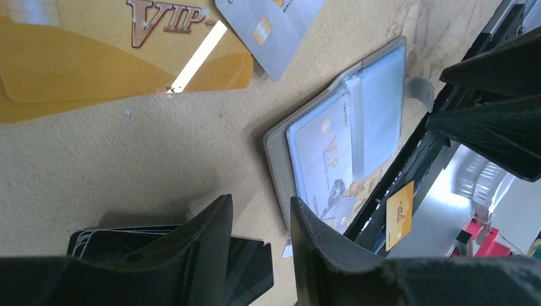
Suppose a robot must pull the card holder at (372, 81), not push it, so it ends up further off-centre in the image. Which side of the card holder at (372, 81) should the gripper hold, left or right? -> Right.
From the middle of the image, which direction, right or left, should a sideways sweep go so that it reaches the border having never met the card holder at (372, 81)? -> Left.
